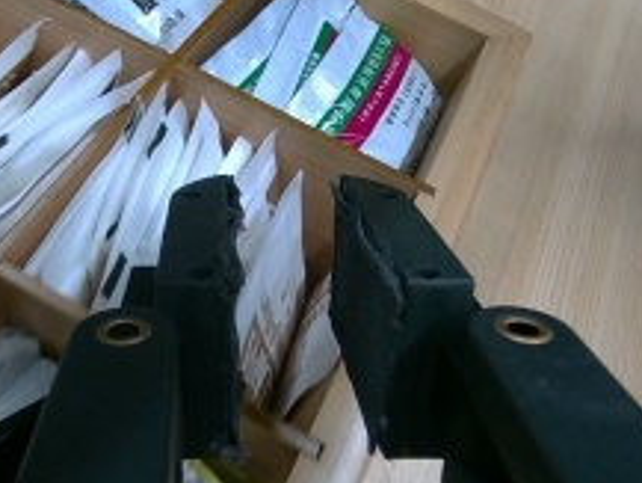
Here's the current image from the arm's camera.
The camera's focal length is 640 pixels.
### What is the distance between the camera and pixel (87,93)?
roughly 0.147 m

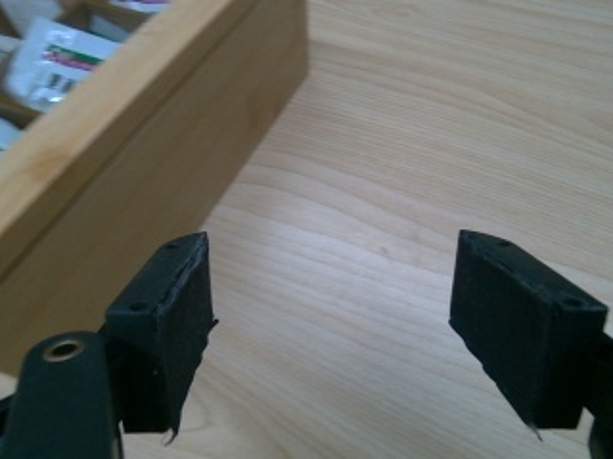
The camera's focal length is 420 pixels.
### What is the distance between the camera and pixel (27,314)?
roughly 0.130 m

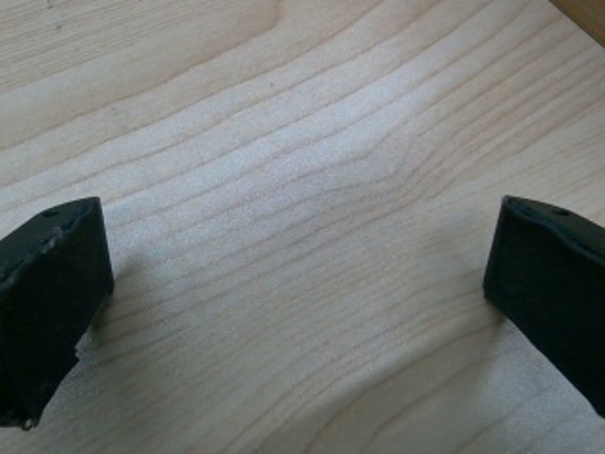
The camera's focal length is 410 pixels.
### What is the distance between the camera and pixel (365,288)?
roughly 0.097 m

